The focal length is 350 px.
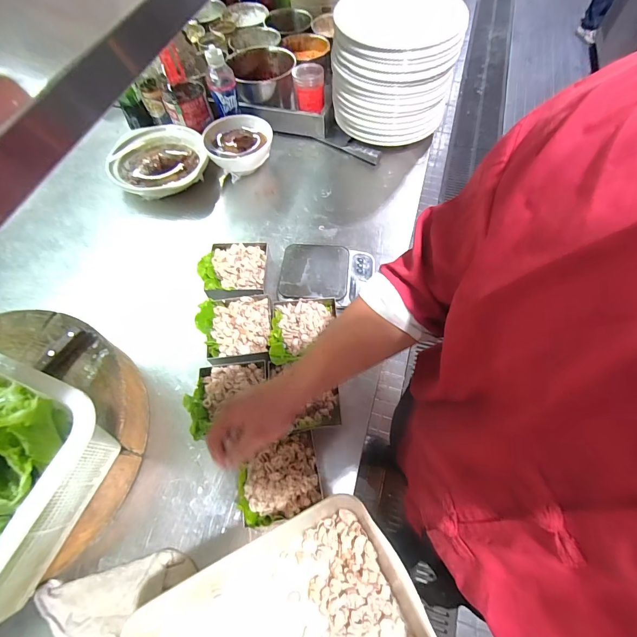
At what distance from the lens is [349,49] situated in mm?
773

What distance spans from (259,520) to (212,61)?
1007mm

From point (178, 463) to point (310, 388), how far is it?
0.35 metres

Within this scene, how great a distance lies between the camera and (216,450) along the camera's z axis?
1.341 feet

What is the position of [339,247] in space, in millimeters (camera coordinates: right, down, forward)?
(47, -154, 765)

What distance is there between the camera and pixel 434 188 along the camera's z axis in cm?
205.2

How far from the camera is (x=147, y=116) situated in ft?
3.32

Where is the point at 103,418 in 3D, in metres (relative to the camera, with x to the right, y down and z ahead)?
(-0.345, 0.161, 0.563)

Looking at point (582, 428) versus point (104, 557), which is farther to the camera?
point (104, 557)

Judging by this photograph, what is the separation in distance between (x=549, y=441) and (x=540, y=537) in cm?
7.5

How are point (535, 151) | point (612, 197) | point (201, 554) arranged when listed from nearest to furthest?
point (612, 197) < point (535, 151) < point (201, 554)

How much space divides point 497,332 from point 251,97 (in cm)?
103.2

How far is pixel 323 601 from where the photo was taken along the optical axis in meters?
0.43

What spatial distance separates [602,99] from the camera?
0.642 ft

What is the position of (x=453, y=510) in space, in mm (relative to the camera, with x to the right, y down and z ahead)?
(123, 175, 319)

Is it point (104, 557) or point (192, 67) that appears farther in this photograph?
point (192, 67)

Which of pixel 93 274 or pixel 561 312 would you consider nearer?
pixel 561 312

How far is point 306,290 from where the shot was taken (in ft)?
2.33

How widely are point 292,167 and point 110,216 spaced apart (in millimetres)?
495

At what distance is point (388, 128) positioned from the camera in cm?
88.9

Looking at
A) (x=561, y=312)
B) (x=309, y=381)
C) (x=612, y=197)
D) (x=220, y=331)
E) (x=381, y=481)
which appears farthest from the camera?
(x=381, y=481)

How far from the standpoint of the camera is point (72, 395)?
0.43 metres

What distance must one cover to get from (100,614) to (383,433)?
101.3cm
